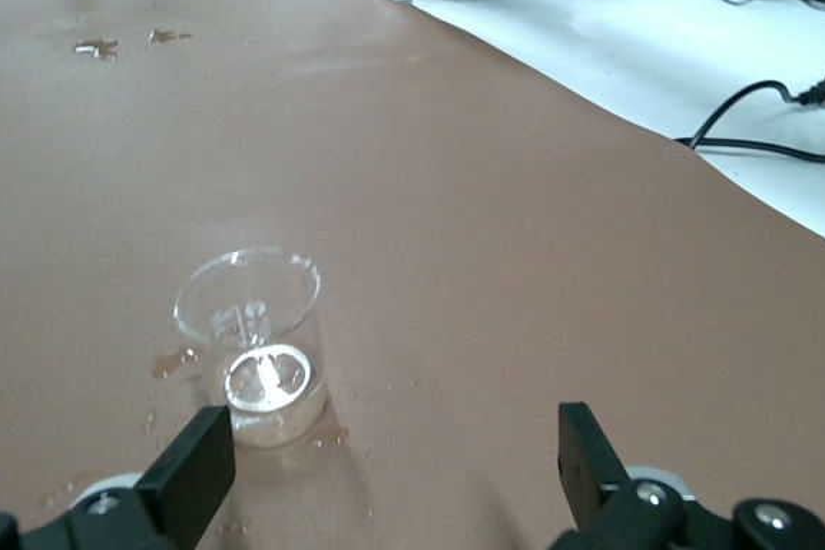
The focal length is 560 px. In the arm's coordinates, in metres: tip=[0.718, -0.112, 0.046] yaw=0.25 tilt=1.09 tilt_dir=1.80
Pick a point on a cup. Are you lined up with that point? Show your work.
Cup: pixel (252, 357)
Where the gripper would land if lowered straight down: (399, 503)
Gap right in the image: about -0.064 m
Gap up in the image: about 0.059 m
Image right, in the arm's axes = (cos(yaw), sin(yaw)) = (cos(0.25), sin(0.25)) = (0.969, 0.247)
Image up, in the arm's axes = (-sin(yaw), cos(yaw)) = (-0.247, 0.969)
Move = gap right * image right + gap up * image up = -0.064 * (0.969, 0.247) + 0.059 * (-0.247, 0.969) = (-0.077, 0.041) m
New position = tip + move = (0.718, -0.112) + (-0.077, 0.041) = (0.641, -0.071) m
Distance to move = sqrt((-0.077)^2 + 0.041^2) = 0.087 m
Lined up (within 0.02 m)? 0.087 >= 0.02, so no
